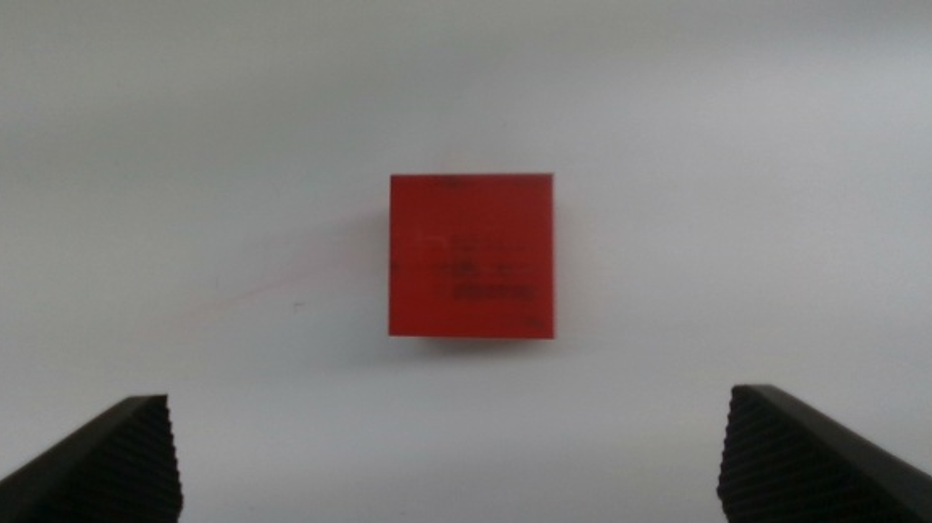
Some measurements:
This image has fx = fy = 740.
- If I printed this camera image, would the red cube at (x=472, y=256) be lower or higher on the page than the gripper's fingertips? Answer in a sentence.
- The red cube at (x=472, y=256) is higher in the camera image.
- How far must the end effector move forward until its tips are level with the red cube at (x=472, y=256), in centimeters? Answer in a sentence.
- Measured along the approach axis, the fingertips are short of the red cube at (x=472, y=256) by 11.5 cm.
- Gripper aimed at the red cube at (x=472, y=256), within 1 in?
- Yep
